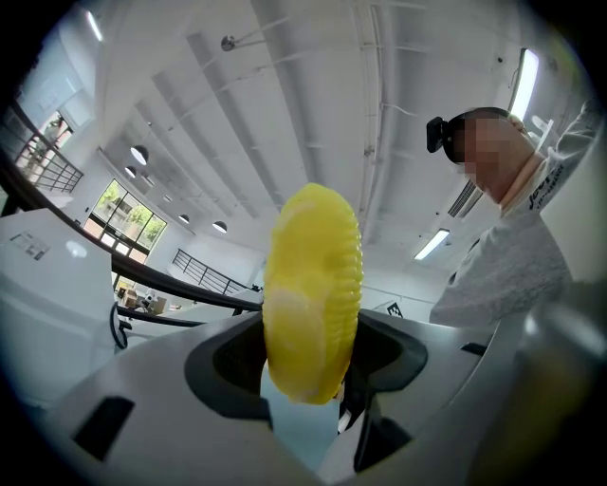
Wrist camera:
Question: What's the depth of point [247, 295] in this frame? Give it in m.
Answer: 3.368 m

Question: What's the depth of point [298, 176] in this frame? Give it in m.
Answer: 3.127 m

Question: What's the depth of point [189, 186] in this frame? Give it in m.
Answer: 4.524 m

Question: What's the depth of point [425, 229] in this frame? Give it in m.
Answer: 2.666 m

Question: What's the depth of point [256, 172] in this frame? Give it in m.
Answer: 3.227 m

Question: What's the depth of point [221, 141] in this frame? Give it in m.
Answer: 2.787 m

